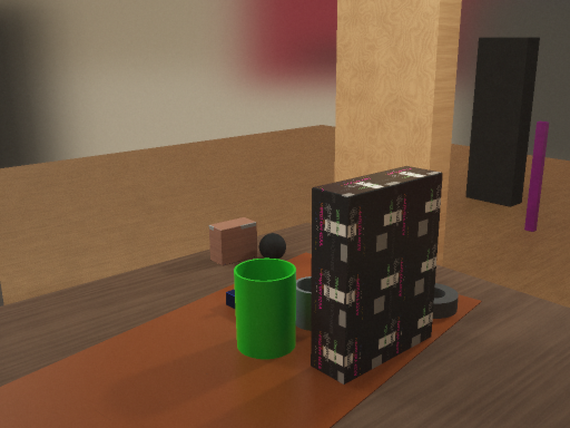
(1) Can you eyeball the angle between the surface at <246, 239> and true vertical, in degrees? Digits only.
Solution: 0
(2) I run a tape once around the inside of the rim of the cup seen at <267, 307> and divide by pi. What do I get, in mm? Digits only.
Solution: 59
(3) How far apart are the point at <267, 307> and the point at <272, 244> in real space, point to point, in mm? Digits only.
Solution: 268
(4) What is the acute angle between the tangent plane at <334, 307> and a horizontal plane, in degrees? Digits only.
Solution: 90
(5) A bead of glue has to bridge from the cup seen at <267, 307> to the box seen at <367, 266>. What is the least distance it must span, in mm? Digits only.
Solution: 32
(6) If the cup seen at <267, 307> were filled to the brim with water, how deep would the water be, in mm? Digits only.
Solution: 81
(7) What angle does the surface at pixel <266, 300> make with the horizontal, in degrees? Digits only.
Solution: 90
